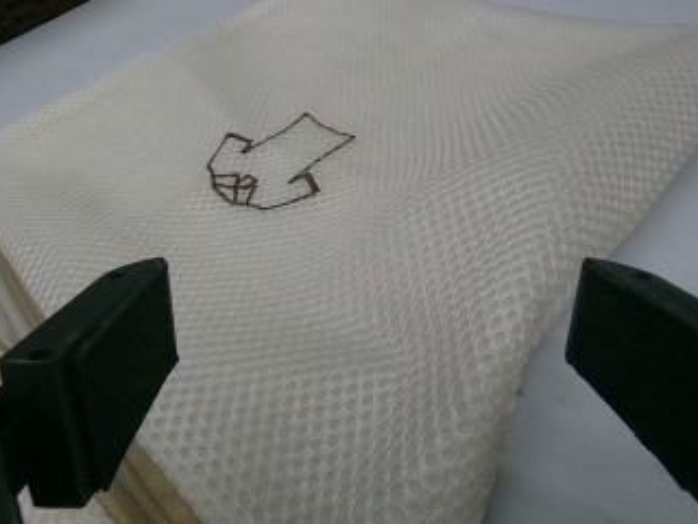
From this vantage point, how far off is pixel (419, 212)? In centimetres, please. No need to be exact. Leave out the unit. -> 16
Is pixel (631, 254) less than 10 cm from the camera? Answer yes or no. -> No.
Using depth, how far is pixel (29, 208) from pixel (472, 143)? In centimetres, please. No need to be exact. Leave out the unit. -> 18
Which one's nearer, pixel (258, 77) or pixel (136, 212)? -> pixel (136, 212)
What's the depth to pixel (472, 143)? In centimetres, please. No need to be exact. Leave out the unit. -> 18
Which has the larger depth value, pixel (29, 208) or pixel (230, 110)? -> pixel (230, 110)
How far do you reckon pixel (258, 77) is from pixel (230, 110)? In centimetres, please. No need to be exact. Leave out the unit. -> 3
